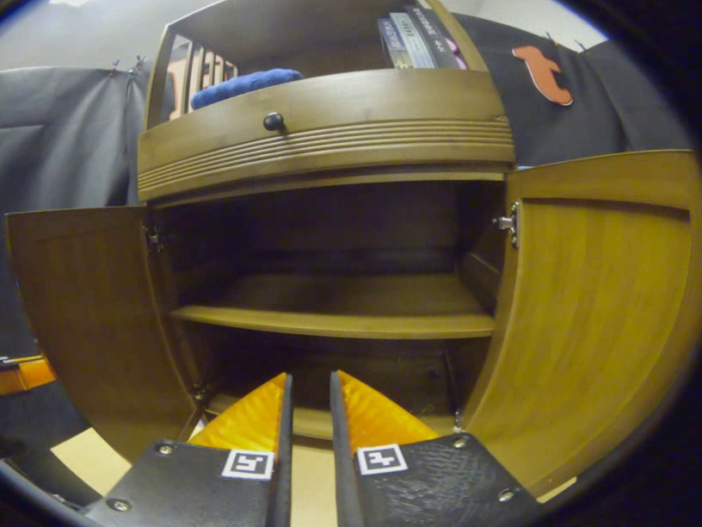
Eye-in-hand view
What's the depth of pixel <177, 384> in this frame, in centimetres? 40.6 cm
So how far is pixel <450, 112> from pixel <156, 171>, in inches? 16.5 in
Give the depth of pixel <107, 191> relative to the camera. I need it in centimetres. 58.6 cm
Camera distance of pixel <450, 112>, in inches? 10.1 in
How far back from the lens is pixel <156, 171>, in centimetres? 32.4 cm
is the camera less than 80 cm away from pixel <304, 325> Yes
